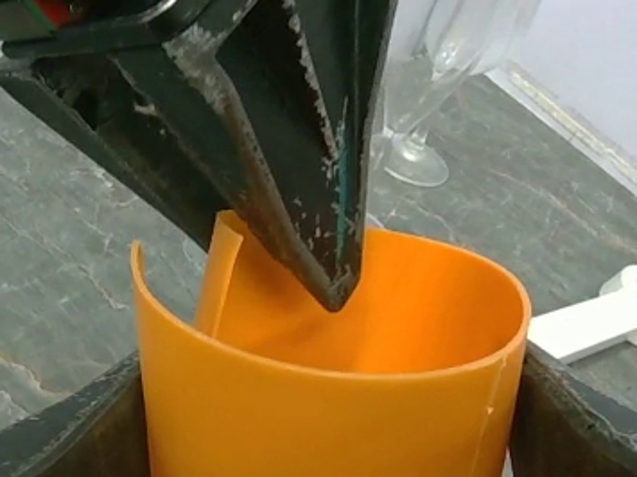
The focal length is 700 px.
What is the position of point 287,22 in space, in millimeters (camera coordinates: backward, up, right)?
(-123, 37, -5)

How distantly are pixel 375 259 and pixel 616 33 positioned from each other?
1.996 ft

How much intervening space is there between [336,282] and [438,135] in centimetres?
47.5

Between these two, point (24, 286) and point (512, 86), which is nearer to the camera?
point (24, 286)

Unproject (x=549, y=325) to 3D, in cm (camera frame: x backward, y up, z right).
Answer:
(-41.4, -5.3, 14.0)

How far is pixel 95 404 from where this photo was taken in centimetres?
10.4

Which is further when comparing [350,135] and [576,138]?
[576,138]

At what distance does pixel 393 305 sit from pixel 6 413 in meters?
0.200

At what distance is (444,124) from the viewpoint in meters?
0.634

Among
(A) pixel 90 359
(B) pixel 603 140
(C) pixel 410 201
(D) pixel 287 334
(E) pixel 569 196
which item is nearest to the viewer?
(D) pixel 287 334

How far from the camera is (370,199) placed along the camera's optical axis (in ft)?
1.636

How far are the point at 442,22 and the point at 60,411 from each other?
41.5 centimetres

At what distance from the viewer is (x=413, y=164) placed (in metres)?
0.552

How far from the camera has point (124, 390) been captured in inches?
4.37

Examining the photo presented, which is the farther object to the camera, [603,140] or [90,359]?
[603,140]

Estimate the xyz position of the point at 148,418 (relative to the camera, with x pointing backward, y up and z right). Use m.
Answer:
(-0.114, -0.030, -0.028)

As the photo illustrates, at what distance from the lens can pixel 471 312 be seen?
148 mm

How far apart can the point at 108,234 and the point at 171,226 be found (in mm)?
36

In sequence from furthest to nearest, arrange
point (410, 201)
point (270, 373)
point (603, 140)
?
1. point (603, 140)
2. point (410, 201)
3. point (270, 373)

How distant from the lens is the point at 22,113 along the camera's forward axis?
17.40 inches

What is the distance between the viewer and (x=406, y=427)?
0.316ft

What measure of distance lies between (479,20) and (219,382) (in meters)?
0.415

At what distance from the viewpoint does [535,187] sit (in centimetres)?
59.9
